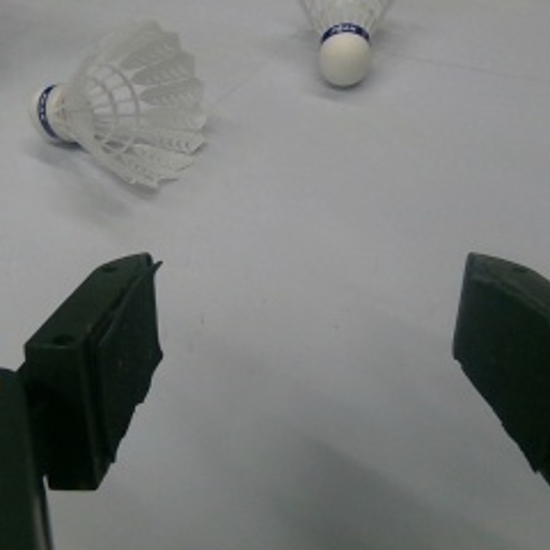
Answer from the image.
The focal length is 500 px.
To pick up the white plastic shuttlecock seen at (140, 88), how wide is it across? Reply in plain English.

Close to 2.2 inches.

